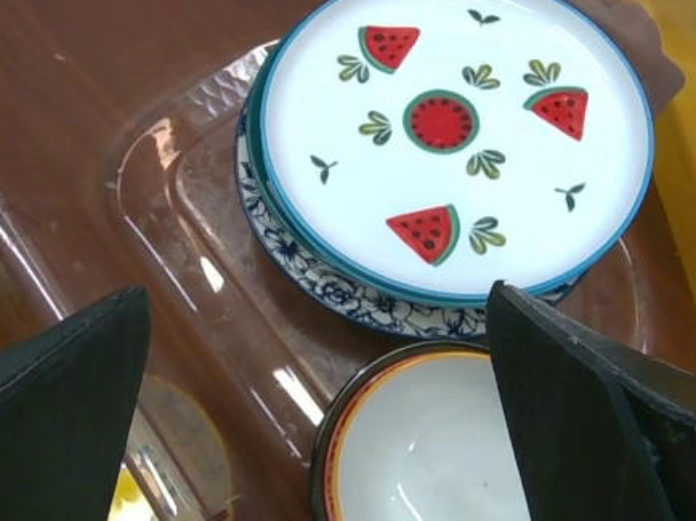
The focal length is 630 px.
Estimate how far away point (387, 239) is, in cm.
31.5
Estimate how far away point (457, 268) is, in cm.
30.8
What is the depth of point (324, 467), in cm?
28.0
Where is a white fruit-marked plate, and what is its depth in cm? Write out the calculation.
Pixel: (449, 125)
Edge pixels: (283, 42), (622, 231)
Size in pixels = sqrt((622 - 283)^2 + (231 - 42)^2) = 388 px
True size: about 20.6 cm
Depth = focal length * true size / size in pixels = 630 * 20.6 / 388 = 33.4 cm
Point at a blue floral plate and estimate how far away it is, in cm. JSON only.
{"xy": [361, 302], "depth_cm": 32.9}
